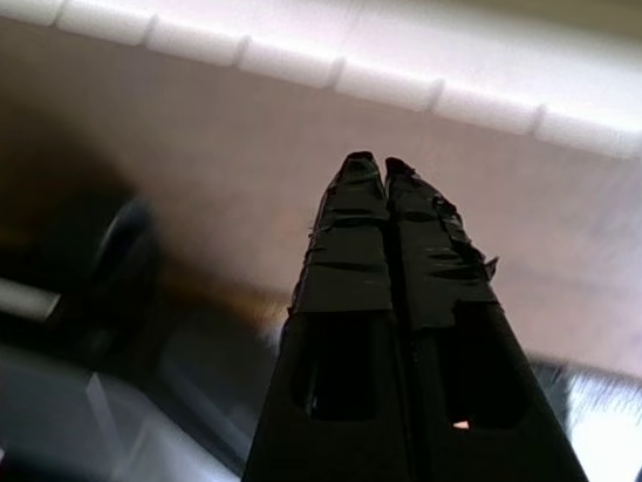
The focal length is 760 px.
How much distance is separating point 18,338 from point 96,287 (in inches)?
2.90

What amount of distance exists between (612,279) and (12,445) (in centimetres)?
48.0

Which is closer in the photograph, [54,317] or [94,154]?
[54,317]

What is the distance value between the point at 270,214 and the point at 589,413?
0.346m

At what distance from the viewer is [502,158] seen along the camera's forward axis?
0.608 meters

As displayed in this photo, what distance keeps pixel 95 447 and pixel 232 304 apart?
10.19 inches

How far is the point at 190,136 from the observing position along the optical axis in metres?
0.666

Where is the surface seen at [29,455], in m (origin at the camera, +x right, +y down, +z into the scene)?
(-0.194, 0.143, 0.499)

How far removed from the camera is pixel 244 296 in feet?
2.377

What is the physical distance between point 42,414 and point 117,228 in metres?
0.187

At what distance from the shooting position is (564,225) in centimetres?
62.1

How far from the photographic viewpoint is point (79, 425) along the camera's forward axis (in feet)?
1.564

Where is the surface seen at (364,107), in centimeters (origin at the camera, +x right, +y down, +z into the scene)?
(3.6, -10.9, 61.6)

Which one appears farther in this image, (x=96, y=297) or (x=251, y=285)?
(x=251, y=285)

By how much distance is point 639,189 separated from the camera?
23.30 inches

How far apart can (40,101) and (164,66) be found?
132mm

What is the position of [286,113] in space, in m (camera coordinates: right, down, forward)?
(-0.029, -0.108, 0.634)

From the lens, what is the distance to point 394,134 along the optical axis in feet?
2.033

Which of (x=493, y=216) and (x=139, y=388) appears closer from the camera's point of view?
(x=139, y=388)

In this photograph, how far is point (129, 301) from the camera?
51.5 cm

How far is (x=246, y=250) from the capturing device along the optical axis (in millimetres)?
708
